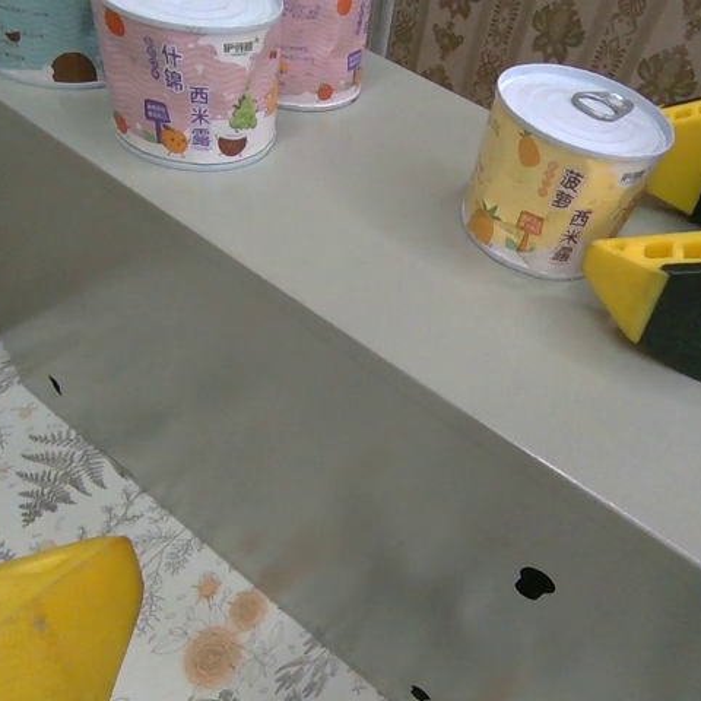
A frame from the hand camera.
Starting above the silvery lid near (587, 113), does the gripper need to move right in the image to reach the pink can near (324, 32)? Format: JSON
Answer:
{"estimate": "no"}
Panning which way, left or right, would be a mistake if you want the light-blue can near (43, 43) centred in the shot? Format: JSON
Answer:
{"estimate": "right"}
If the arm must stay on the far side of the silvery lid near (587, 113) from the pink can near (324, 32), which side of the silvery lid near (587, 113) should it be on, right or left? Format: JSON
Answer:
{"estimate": "right"}
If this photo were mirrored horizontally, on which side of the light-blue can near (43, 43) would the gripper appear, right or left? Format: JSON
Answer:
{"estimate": "left"}
